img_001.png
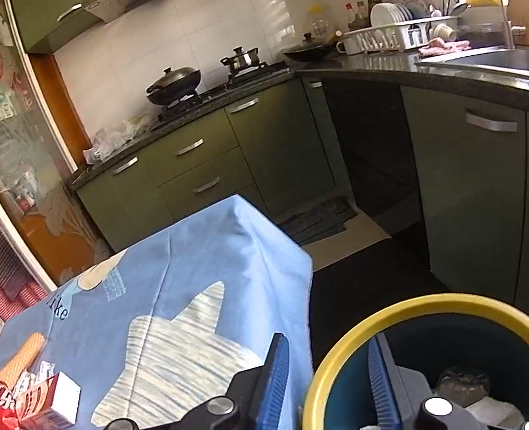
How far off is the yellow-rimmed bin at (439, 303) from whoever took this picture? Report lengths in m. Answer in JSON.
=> {"estimate_m": 0.28}
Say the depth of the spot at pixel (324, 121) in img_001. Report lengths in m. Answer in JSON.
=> {"estimate_m": 1.51}
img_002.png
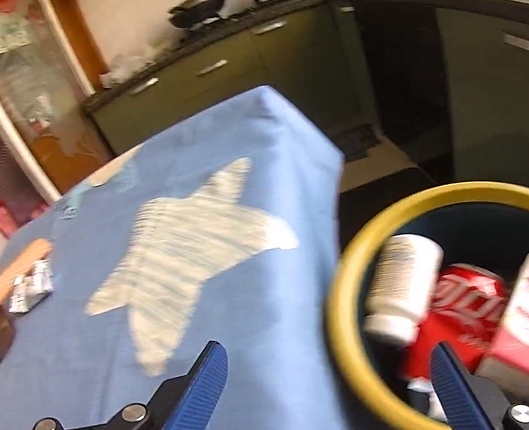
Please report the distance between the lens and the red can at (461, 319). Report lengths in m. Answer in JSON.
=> {"estimate_m": 0.21}
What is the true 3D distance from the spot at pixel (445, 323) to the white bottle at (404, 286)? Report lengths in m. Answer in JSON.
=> {"estimate_m": 0.05}
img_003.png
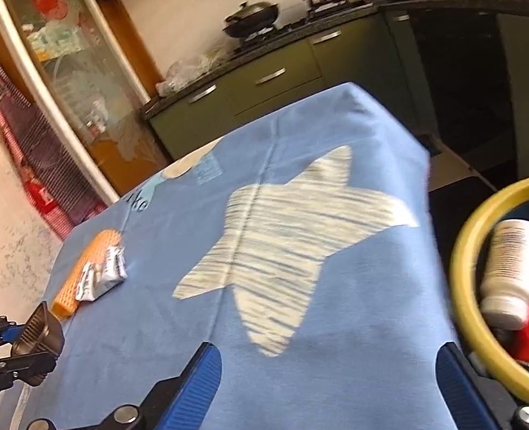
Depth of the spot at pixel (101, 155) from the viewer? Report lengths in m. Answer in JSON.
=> {"estimate_m": 1.21}
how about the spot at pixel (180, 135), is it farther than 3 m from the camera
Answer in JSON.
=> {"estimate": false}
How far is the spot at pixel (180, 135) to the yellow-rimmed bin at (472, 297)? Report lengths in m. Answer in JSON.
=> {"estimate_m": 1.65}
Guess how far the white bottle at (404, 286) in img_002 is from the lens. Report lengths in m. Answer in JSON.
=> {"estimate_m": 0.23}
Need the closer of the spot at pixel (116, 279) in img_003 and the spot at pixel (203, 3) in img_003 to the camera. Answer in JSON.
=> {"estimate": "spot at pixel (116, 279) in img_003"}
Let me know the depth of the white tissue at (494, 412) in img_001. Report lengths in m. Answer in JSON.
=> {"estimate_m": 0.21}
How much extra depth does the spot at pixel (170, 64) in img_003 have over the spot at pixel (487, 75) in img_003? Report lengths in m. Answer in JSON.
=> {"estimate_m": 1.18}
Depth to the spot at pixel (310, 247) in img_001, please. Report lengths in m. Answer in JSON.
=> {"estimate_m": 1.59}
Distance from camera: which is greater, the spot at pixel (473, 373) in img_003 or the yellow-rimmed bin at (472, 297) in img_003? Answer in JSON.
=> {"estimate": "yellow-rimmed bin at (472, 297) in img_003"}
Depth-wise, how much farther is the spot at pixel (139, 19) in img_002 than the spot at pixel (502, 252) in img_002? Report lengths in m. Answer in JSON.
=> {"estimate_m": 1.42}
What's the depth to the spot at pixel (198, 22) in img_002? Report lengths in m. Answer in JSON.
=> {"estimate_m": 1.54}
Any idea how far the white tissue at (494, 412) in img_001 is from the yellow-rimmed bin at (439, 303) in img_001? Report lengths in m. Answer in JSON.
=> {"estimate_m": 0.12}
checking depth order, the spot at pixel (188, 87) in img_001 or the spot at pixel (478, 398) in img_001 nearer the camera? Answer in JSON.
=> {"estimate": "spot at pixel (478, 398) in img_001"}
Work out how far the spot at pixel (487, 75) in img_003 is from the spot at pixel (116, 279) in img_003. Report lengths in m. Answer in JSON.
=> {"estimate_m": 1.02}
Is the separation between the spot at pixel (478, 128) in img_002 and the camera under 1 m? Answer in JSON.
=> {"estimate": true}
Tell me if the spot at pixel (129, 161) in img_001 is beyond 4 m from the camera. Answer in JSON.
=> {"estimate": false}
